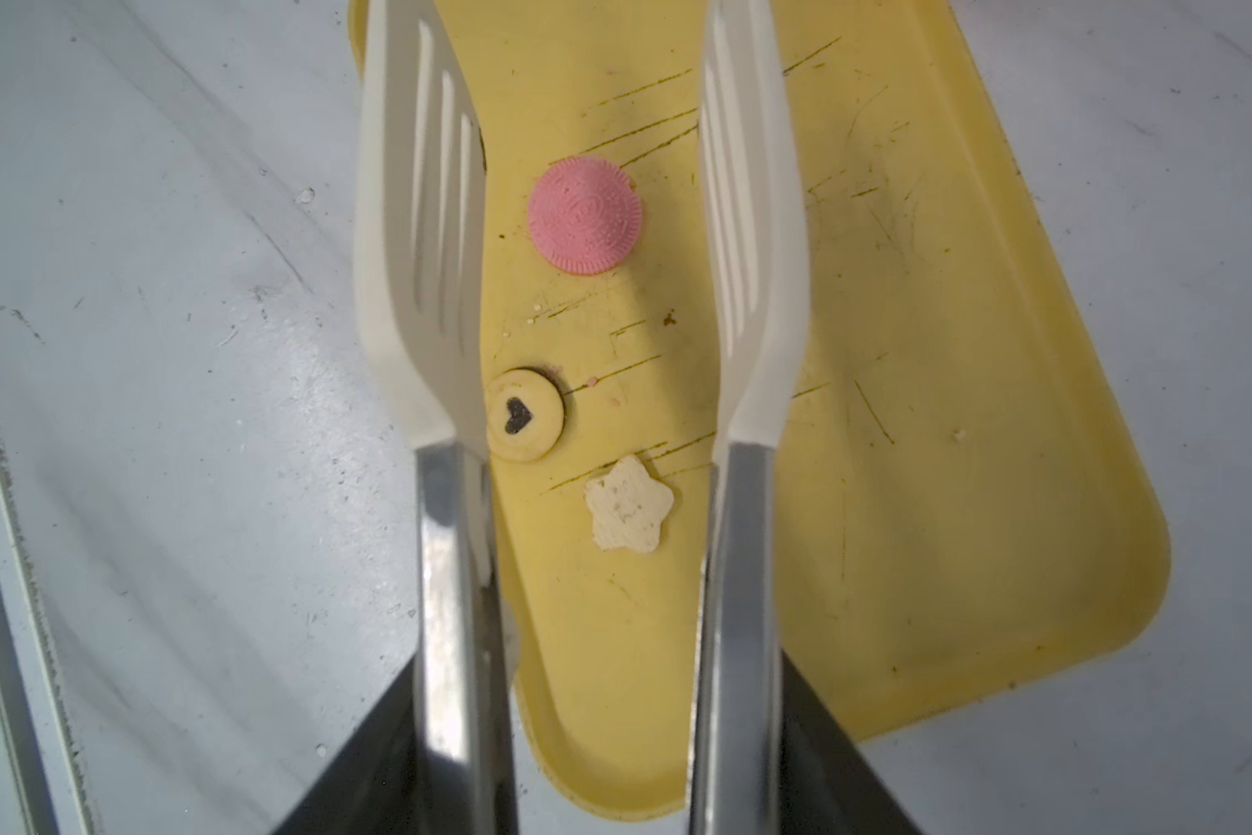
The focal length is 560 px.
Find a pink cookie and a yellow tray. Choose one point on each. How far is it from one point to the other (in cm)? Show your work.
Pink cookie: at (583, 218), depth ≈ 20.9 cm
Yellow tray: at (972, 537), depth ≈ 19.6 cm
Offset across the image ≈ 17.4 cm
Depth offset = 20.9 - 19.6 = 1.3 cm
Distance = √(offset across the image² + depth offset²) = √(17.4² + 1.3²) = 17.4 cm
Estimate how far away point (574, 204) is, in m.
0.21
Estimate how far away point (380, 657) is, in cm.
19.5
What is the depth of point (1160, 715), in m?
0.19
